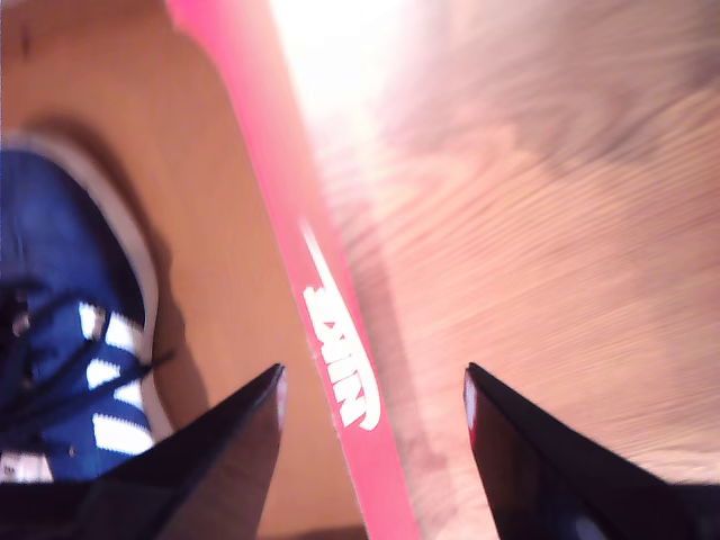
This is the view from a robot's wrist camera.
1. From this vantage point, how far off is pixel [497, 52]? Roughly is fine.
The camera sees pixel [497, 52] at a depth of 250 millimetres.
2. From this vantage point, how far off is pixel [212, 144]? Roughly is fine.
The camera sees pixel [212, 144] at a depth of 278 millimetres.
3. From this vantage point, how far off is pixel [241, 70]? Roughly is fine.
The camera sees pixel [241, 70] at a depth of 270 millimetres.
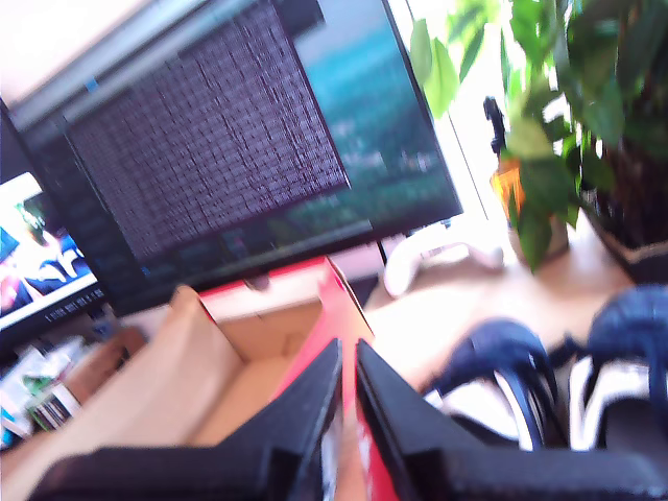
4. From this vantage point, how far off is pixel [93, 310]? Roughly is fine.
The camera sees pixel [93, 310] at a depth of 877 millimetres.
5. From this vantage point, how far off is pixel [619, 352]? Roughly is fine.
The camera sees pixel [619, 352] at a depth of 254 millimetres.
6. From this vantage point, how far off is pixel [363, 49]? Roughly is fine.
The camera sees pixel [363, 49] at a depth of 443 millimetres.
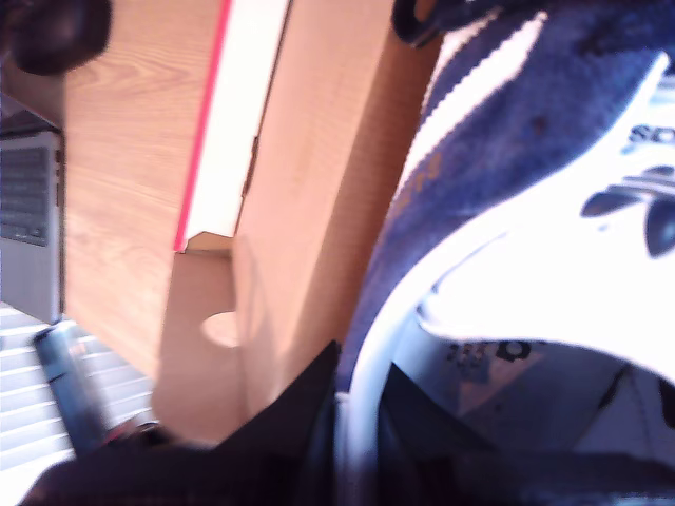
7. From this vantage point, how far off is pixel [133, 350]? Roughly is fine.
The camera sees pixel [133, 350] at a depth of 480 millimetres.
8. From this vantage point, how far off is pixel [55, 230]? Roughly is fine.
The camera sees pixel [55, 230] at a depth of 566 millimetres.
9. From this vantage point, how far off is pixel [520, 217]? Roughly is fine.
The camera sees pixel [520, 217] at a depth of 67 millimetres.
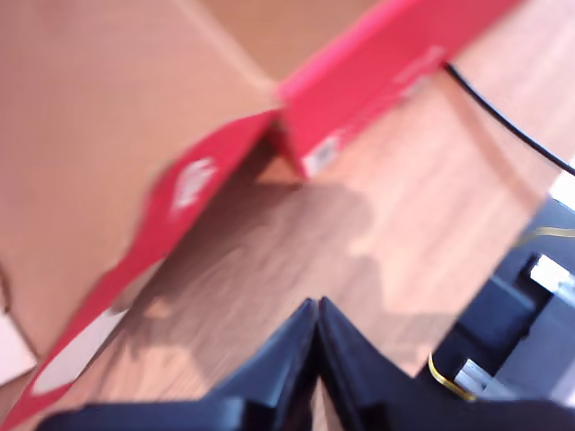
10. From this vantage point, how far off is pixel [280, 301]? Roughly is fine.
The camera sees pixel [280, 301] at a depth of 258 millimetres.
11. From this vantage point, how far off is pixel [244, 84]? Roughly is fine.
The camera sees pixel [244, 84] at a depth of 175 millimetres.
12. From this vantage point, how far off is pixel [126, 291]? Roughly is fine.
The camera sees pixel [126, 291] at a depth of 189 millimetres.
